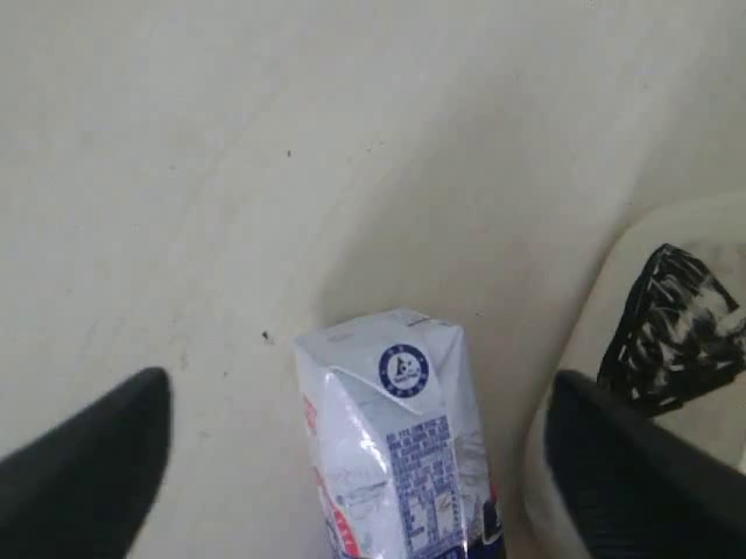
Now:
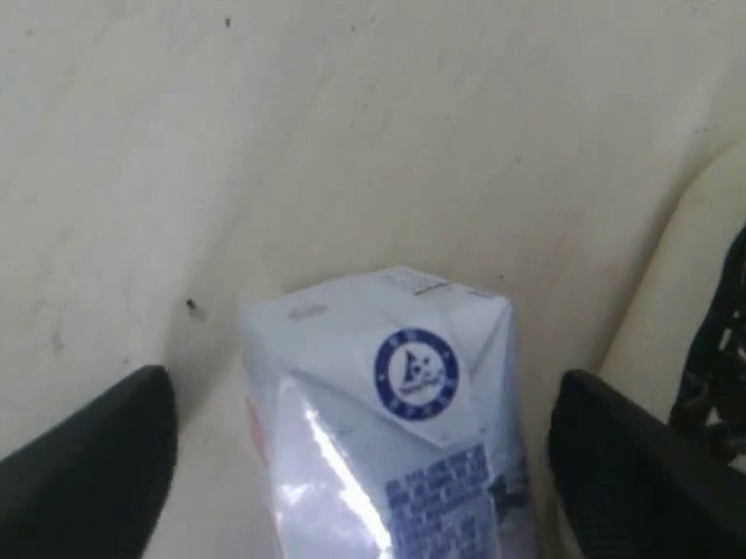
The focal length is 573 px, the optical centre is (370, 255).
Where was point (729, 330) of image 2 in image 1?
[625, 346]
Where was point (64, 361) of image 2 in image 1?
[190, 372]
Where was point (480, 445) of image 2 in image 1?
[444, 416]
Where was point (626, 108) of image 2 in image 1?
[561, 192]
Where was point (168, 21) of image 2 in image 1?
[251, 160]
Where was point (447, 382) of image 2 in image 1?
[421, 375]
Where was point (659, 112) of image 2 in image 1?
[587, 193]
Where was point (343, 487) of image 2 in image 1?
[362, 437]
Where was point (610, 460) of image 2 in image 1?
on the gripper
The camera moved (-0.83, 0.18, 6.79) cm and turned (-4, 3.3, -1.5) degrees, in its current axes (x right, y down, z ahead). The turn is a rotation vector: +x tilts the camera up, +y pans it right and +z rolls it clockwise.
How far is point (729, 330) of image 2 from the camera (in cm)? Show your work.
Same point in image 1: (625, 346)
Lens distortion: small
Corrected for the turn = (625, 346) rotated by (4, -3.3, 1.5) degrees = (583, 310)
Disparity in x = 583 − 729 = -146 px
Pixels from centre = 583 − 370 = 213 px
Depth = (focal length × move right − pixels from centre × move ahead) ÷ disparity = (573 × (-0.83) − 213 × 6.79) ÷ (-146) = (-475.59 − 1446.27) ÷ (-146) = -1921.86 ÷ (-146) = 13.2 cm
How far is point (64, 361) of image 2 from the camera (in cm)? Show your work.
Same point in image 1: (190, 372)
Lens distortion: small
Corrected for the turn = (190, 372) rotated by (4, -3.3, 1.5) degrees = (153, 328)
Disparity in x = 153 − 64 = 89 px
Pixels from centre = 153 − 370 = -217 px
Depth = (focal length × move right − pixels from centre × move ahead) ÷ disparity = (573 × (-0.83) − (-217) × 6.79) ÷ 89 = (-475.59 − (-1473.43)) ÷ 89 = 997.84 ÷ 89 = 11.2 cm
